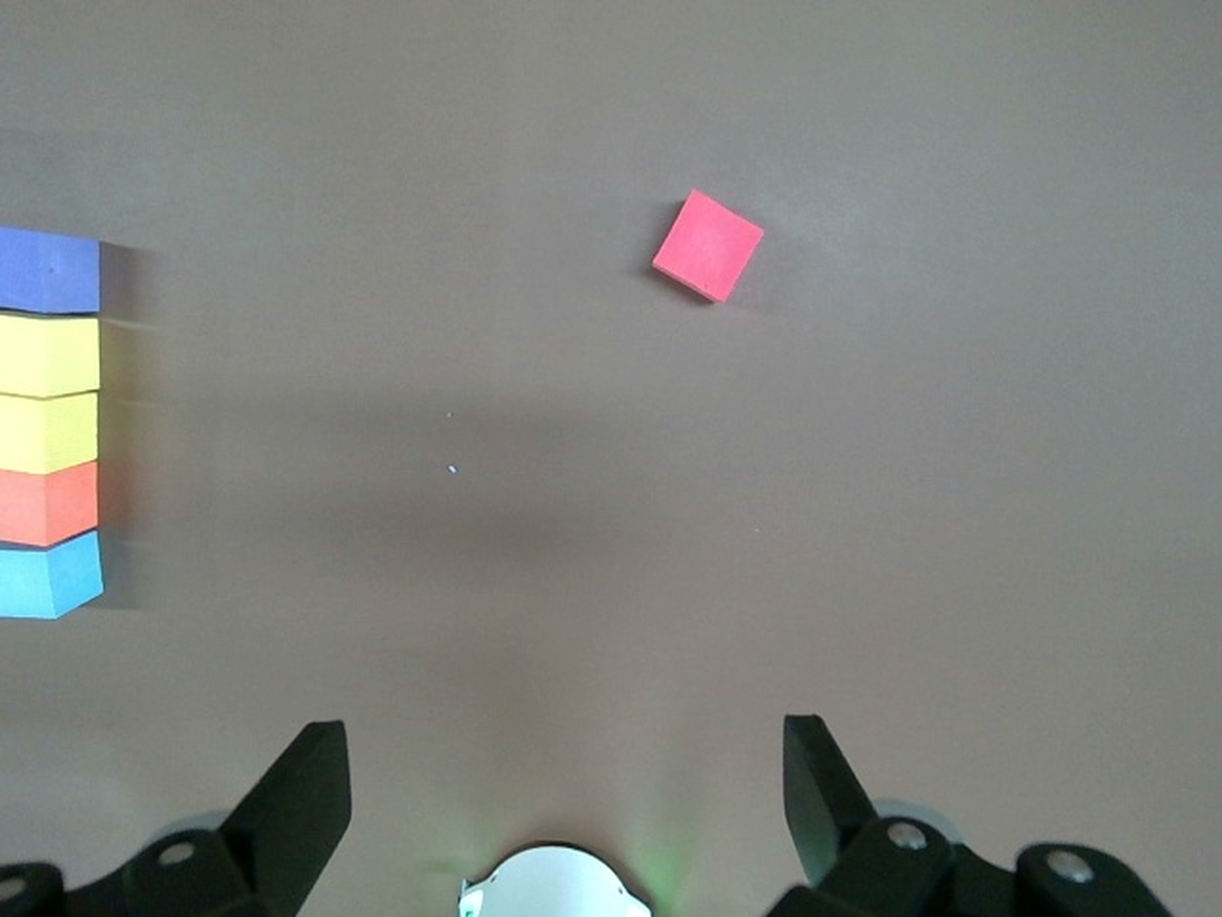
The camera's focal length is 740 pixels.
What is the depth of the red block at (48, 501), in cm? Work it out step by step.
Physical size ≈ 5.9 cm
Opposite edges: (48, 474), (48, 545)
Size in the image = 545 − 474 = 71 px
Distance from the camera = focal length × physical size ÷ size in the image = 740 × 5.9 ÷ 71 = 61.5 cm
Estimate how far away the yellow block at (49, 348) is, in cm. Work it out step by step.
Physical size ≈ 6.1 cm
Opposite edges: (49, 318), (49, 396)
Size in the image = 396 − 318 = 78 px
Distance from the camera = focal length × physical size ÷ size in the image = 740 × 6.1 ÷ 78 = 57.9 cm
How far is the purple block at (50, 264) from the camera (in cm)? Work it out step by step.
Physical size ≈ 6.1 cm
Opposite edges: (50, 234), (50, 314)
Size in the image = 314 − 234 = 80 px
Distance from the camera = focal length × physical size ÷ size in the image = 740 × 6.1 ÷ 80 = 56.4 cm
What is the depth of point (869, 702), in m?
0.676
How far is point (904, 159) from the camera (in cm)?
57.4
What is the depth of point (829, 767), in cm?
12.6
